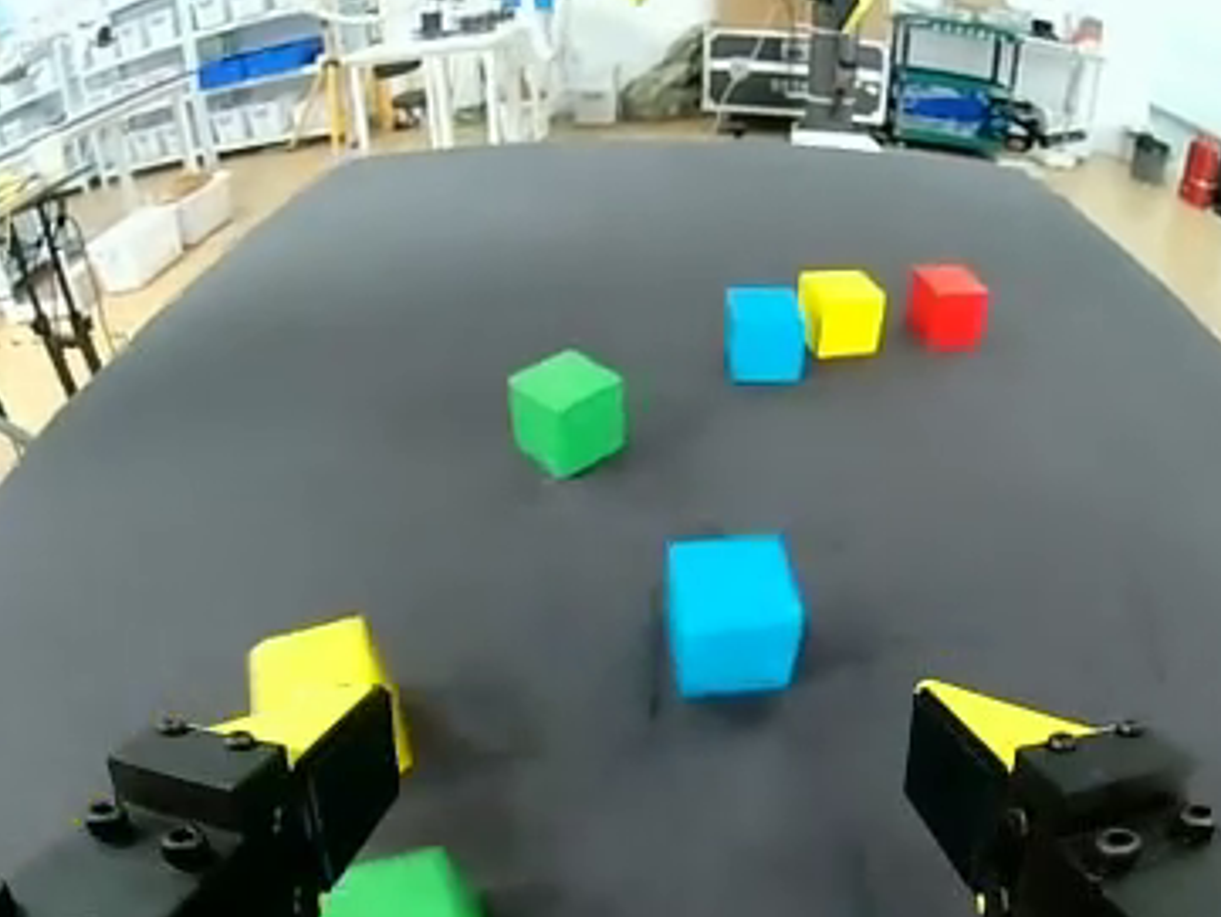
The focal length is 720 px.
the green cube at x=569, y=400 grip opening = 1.7in
